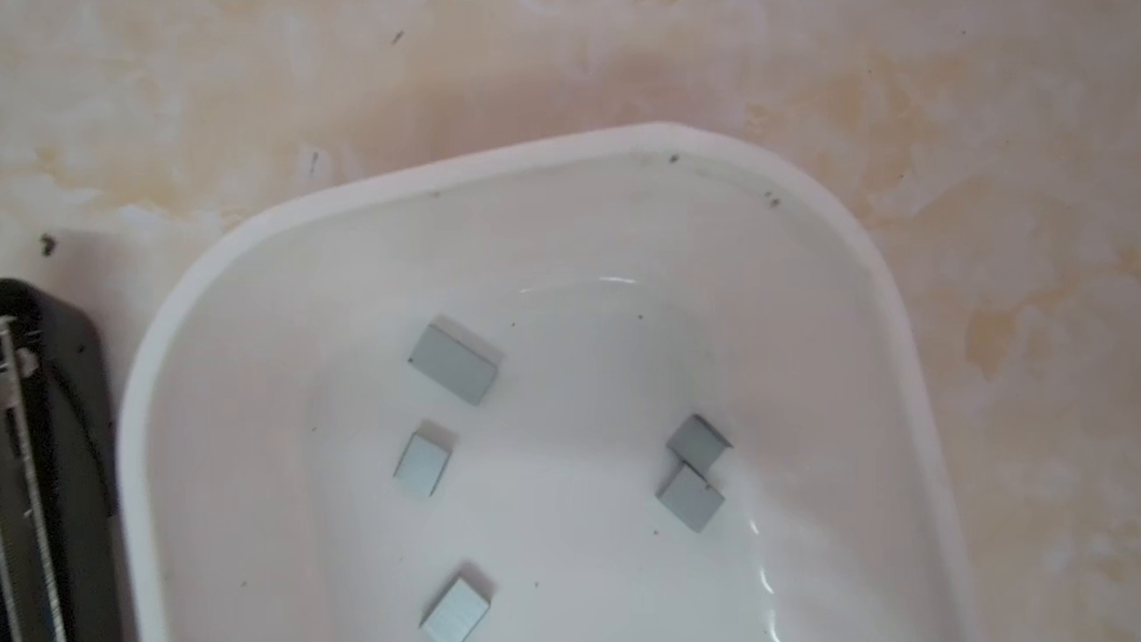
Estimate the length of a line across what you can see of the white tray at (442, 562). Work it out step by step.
Real span ≈ 16.3 cm
Edges: (136, 606), (949, 490)
Span in the image = √((949 - 136)² + (606 - 490)²) = 821 px
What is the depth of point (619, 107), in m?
0.192
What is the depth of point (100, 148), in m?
0.191
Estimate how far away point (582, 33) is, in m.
0.194
